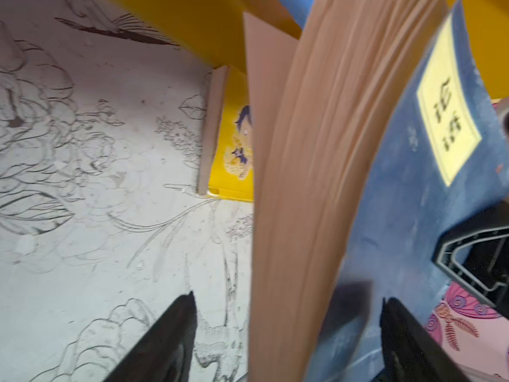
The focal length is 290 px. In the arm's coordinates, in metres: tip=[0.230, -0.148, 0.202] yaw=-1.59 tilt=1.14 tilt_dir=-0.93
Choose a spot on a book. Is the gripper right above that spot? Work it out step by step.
Book: at (227, 160)
Spot straight below the gripper: (23, 253)
Offset right in the picture ≈ 0.175 m
Offset up in the picture ≈ 0.069 m
Picture right, in the arm's axes = (cos(yaw), sin(yaw)) = (cos(-1.59), sin(-1.59)) = (-0.019, -1.000)
Picture up, in the arm's axes = (-sin(yaw), cos(yaw)) = (1.000, -0.019)
Move = offset right × picture right + offset up × picture up = 0.175 × (-0.019, -1.000) + 0.069 × (1.000, -0.019) = (0.066, -0.176) m
Goal = tip + move = (0.230, -0.148) + (0.066, -0.176) = (0.296, -0.324) m
Distance to move = √(0.066² + (-0.176)²) = 0.188 m
Lined up (within 0.02 m)? 0.188 ≥ 0.02, so no
